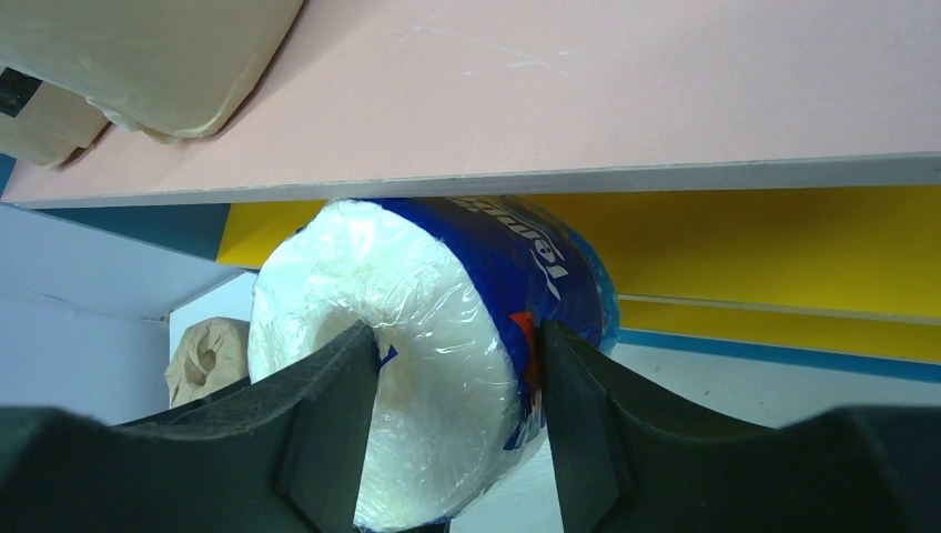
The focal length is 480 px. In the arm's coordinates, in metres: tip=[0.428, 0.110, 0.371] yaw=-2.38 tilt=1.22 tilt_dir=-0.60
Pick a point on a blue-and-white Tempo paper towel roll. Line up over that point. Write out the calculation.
Blue-and-white Tempo paper towel roll: at (444, 334)
Going straight down, the gripper lands at: (457, 324)
Offset right in the picture ≈ 0.009 m (as if seen from straight overhead; perspective puts the point's pixel left of the landing spot)
Offset up in the picture ≈ -0.006 m
Picture right, in the arm's axes = (cos(yaw), sin(yaw)) = (cos(-2.38), sin(-2.38)) = (-0.724, -0.690)
Picture up, in the arm's axes = (-sin(yaw), cos(yaw)) = (0.690, -0.724)
Move = offset right × picture right + offset up × picture up = 0.009 × (-0.724, -0.690) + (-0.006) × (0.690, -0.724) = (-0.011, -0.002) m
Target = tip + move = (0.428, 0.110) + (-0.011, -0.002) = (0.417, 0.108) m
Distance to move = √((-0.011)² + (-0.002)²) = 0.011 m
Lined up already (within 0.02 m)? 0.011 < 0.02, so yes
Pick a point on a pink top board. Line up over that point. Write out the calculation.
Pink top board: at (621, 90)
Going straight down, the gripper lands at: (457, 324)
Offset right in the picture ≈ 0.062 m
Offset up in the picture ≈ 0.038 m
Picture right, in the arm's axes = (cos(yaw), sin(yaw)) = (cos(-2.38), sin(-2.38)) = (-0.724, -0.690)
Picture up, in the arm's axes = (-sin(yaw), cos(yaw)) = (0.690, -0.724)
Move = offset right × picture right + offset up × picture up = 0.062 × (-0.724, -0.690) + 0.038 × (0.690, -0.724) = (-0.019, -0.070) m
Target = tip + move = (0.428, 0.110) + (-0.019, -0.070) = (0.409, 0.040) m
Distance to move = √((-0.019)² + (-0.070)²) = 0.073 m
Lined up already (within 0.02 m)? 0.073 ≥ 0.02, so no
